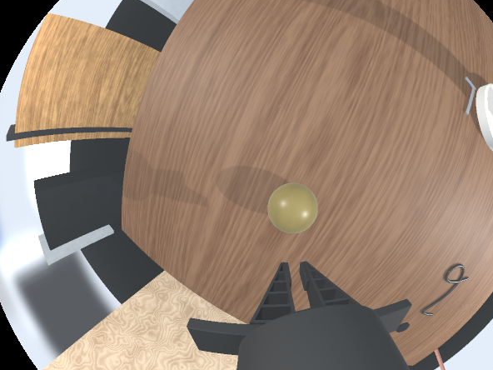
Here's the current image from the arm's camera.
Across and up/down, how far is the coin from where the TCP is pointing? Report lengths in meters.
0.194m right / 0.161m down
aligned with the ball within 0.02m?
no
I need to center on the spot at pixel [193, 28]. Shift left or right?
left
